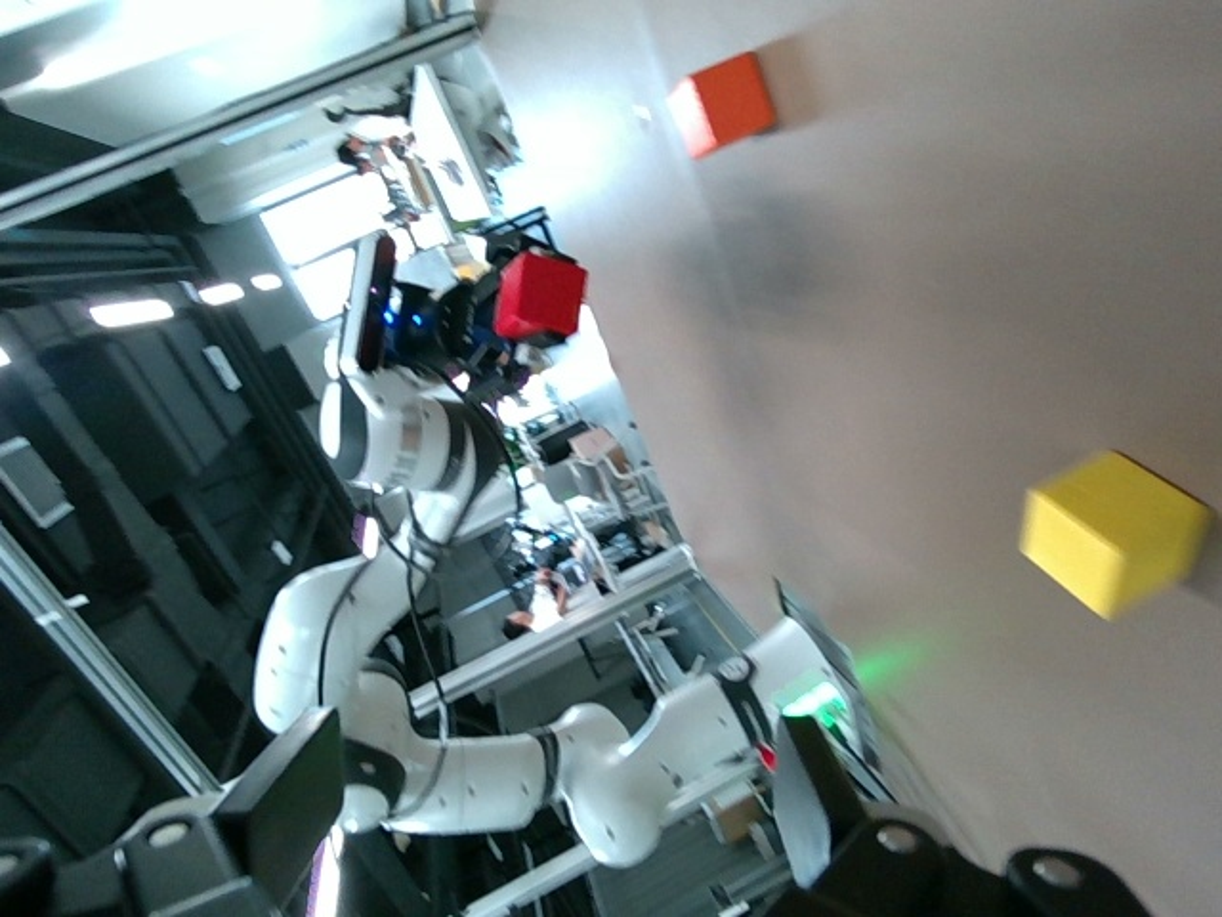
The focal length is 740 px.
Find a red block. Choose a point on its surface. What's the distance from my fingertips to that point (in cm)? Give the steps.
Where the fingertips would meet: at (567, 730), depth ≈ 16.4 cm
Red block: at (718, 104), depth ≈ 50.1 cm
Forward = object depth - fingertip depth = 50.1 - 16.4 = 33.7 cm
Right of the fingertips ≈ 8.1 cm
Down from the fingertips ≈ -30.3 cm
Total distance = sqrt(forward^2 + right^2 + down^2) = sqrt(33.7^2 + 8.1^2 + (-30.3)^2) = 46.0 cm
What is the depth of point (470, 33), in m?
1.256
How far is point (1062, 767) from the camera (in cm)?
54.0
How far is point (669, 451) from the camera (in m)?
1.382
